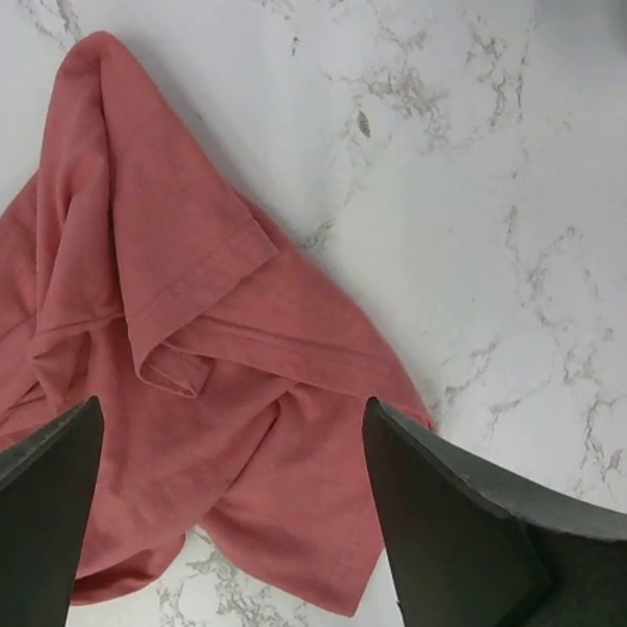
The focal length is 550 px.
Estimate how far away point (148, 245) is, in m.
0.273
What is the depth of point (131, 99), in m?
0.274
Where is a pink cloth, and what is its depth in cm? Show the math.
Pixel: (132, 284)
Edge pixels: (96, 600), (122, 45)
Size in the image = √((122 - 96)² + (600 - 45)²) = 556 px
True size ≈ 29.7 cm
Distance = focal length × true size / size in the image = 550 × 29.7 / 556 = 29.4 cm
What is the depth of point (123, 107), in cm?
27.4
